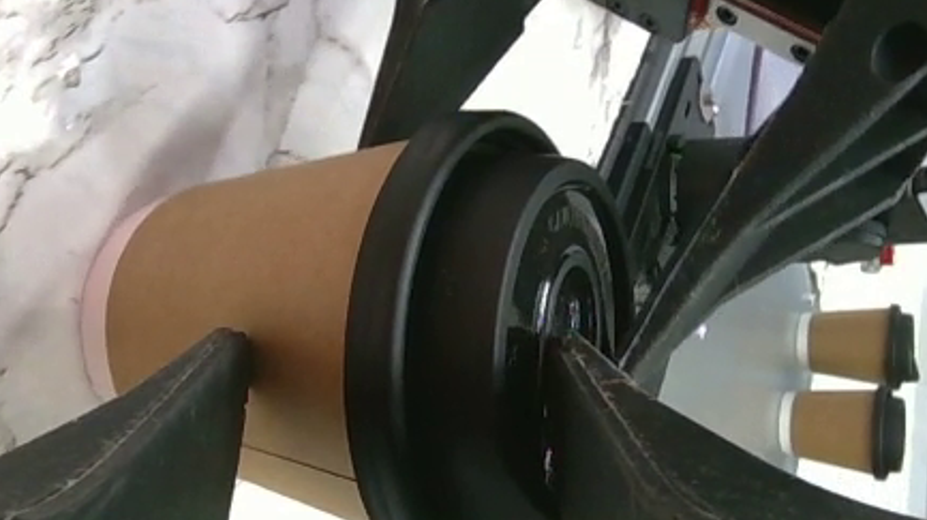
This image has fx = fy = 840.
Prompt: how far is the black lid at pixel x=459, y=369 off the gripper centerline, left or right?
Response: right: 1.1 cm

